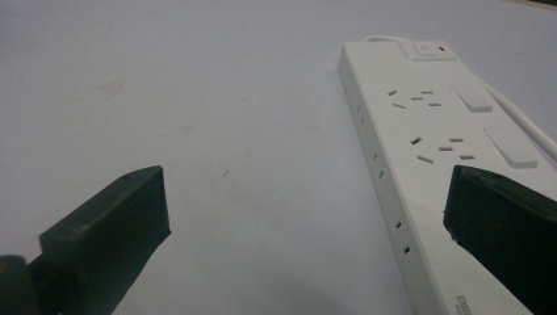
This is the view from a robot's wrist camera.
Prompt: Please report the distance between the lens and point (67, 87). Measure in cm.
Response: Estimated at 23.2 cm.

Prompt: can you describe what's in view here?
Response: a white power strip lies on the right side of a pale, slightly marked surface, with a cord running behind it. two dark gripper fingers poke in from the lower left and right edges. the rest of the surface is mostly empty.

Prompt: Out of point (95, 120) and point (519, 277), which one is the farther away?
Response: The more distant is point (95, 120).

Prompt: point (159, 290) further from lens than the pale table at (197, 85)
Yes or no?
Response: no

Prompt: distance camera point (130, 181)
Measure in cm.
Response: It's about 7.6 cm away.

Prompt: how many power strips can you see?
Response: just one

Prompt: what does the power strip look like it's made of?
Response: it looks like it's made of hard plastic.

